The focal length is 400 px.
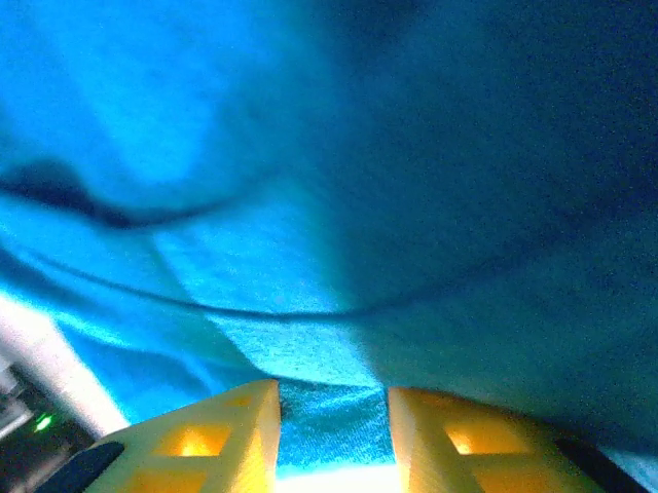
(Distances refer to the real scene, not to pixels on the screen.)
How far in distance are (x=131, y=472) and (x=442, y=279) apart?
0.185ft

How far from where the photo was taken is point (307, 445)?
0.109 m

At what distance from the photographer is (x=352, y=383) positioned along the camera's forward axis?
95 mm

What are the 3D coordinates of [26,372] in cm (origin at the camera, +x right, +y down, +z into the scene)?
(-32.7, 13.1, 42.7)

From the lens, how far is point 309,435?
0.108m

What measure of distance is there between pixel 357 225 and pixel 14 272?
0.112 m

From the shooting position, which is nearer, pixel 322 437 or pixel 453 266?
pixel 453 266

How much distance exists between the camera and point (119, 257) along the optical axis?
103mm

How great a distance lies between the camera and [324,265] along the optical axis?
7.8cm

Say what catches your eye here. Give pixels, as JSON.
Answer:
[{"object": "inside-out t-shirt", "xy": [308, 205]}]

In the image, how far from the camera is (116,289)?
0.109 metres

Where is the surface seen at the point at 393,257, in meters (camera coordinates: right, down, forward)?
(0.011, 0.001, 0.072)

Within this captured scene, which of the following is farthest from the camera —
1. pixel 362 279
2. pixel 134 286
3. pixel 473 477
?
pixel 134 286

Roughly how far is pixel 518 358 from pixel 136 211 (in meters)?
0.086

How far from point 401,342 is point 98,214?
8.0 centimetres

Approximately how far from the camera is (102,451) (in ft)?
0.201

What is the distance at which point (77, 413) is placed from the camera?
1.249 feet
